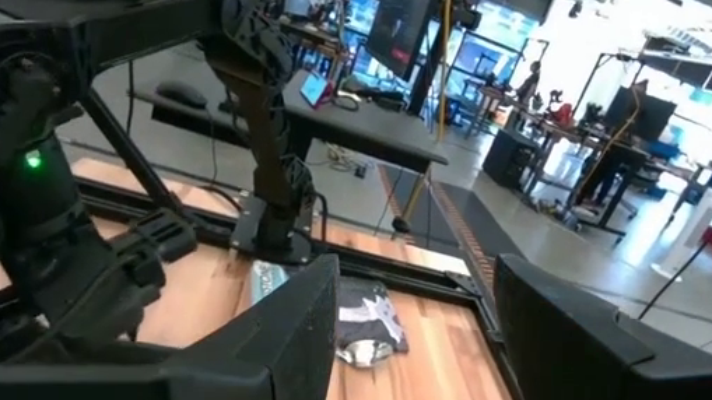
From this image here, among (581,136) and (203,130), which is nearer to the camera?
(203,130)

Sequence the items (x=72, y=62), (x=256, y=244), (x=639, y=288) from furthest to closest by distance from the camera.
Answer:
1. (x=639, y=288)
2. (x=256, y=244)
3. (x=72, y=62)

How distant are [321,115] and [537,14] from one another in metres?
4.871

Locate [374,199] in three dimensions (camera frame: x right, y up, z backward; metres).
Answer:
(0.143, 0.006, -3.439)

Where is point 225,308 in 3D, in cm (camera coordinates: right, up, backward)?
(-17.1, -14.3, -60.8)

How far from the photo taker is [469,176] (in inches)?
196.17

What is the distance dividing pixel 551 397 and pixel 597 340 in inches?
0.86

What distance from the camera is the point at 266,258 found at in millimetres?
727

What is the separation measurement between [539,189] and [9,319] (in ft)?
16.563

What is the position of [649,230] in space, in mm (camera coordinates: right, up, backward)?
(3278, -336, -4849)

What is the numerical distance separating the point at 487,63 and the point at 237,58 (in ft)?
16.984

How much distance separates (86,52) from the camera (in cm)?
27.8

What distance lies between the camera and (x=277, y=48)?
0.456m

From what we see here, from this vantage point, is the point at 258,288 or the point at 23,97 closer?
the point at 23,97

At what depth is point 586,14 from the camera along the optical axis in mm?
4886

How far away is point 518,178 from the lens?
4940 millimetres

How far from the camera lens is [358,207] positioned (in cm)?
320.7

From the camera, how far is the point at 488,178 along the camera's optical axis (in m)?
5.124

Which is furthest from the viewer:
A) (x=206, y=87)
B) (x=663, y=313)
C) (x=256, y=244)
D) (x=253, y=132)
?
(x=663, y=313)

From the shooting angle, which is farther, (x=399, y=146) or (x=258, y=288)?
(x=399, y=146)

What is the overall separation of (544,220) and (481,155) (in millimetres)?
1338

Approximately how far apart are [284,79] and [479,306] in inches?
21.24

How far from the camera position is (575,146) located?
4.644m
